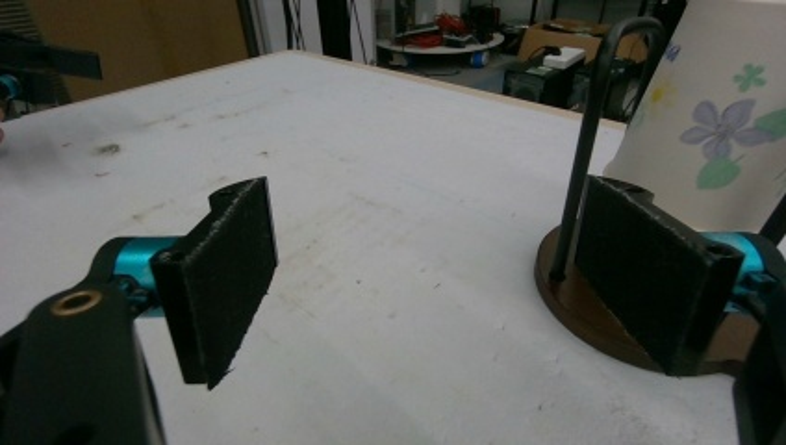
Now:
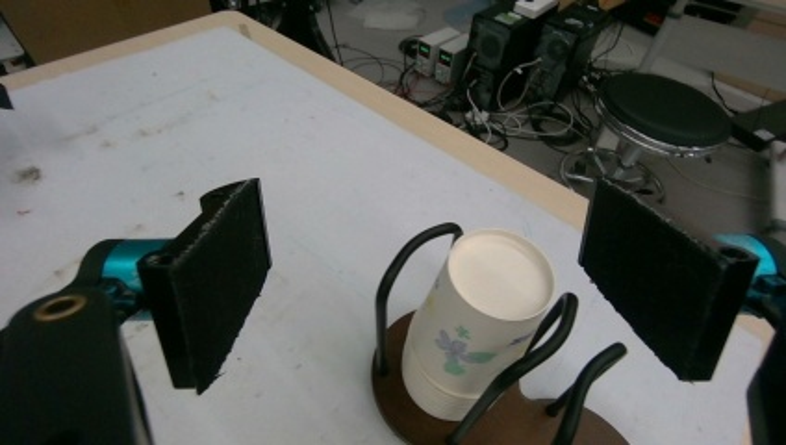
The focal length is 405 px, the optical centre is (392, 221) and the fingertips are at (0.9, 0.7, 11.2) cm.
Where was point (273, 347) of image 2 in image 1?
[400, 269]
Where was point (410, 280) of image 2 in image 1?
[543, 203]
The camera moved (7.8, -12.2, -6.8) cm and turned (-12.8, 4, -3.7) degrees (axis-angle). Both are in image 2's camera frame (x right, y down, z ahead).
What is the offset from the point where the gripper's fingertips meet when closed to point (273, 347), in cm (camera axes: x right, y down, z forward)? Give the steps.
Match in image 1: (400, 269)
Lens distortion: small
Without the rotation = (400, 269) rotated by (12.8, -4, 3.7) degrees = (371, 178)
Disparity in y = 178 - 347 = -169 px
Pixels from centre = 178 - 221 = -43 px
Depth = (focal length × move down - pixels from centre × move ahead) / disparity = (405 × (-12.2) - (-43) × (-6.8)) / (-169) = (-4941 - 292.4) / (-169) = -5233.4 / (-169) = 31.0 cm
Right of the camera = (x - centre x) × depth / focal length = (273 - 392) × 31.0 / 405 = -9.1 cm
Down from the camera = (y - centre y) × depth / focal length = (347 - 221) × 31.0 / 405 = 9.6 cm
From the fingertips = (right, down, depth) - fingertips = (-9.1, 9.6, 31.0) - (0.9, 0.7, 11.2) = (-10.0, 8.9, 19.8) cm
Is that point where the fingertips would close? no
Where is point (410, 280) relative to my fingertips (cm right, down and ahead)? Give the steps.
Match in image 1: (543, 203)
Lens distortion: small
Without the rotation = (543, 203) rotated by (12.8, -4, 3.7) degrees = (520, 121)
Disparity in y = 121 - 280 = -159 px
Pixels from centre = 121 - 221 = -100 px
Depth = (focal length × move down - pixels from centre × move ahead) / disparity = (405 × (-12.2) - (-100) × (-6.8)) / (-159) = (-4941 - 680) / (-159) = -5621 / (-159) = 35.4 cm
Right of the camera = (x - centre x) × depth / focal length = (410 - 392) × 35.4 / 405 = 1.6 cm
Down from the camera = (y - centre y) × depth / focal length = (280 - 221) × 35.4 / 405 = 5.2 cm
From the fingertips = (right, down, depth) - fingertips = (1.6, 5.2, 35.4) - (0.9, 0.7, 11.2) = (0.7, 4.5, 24.2) cm
Is that point where the fingertips would close? no
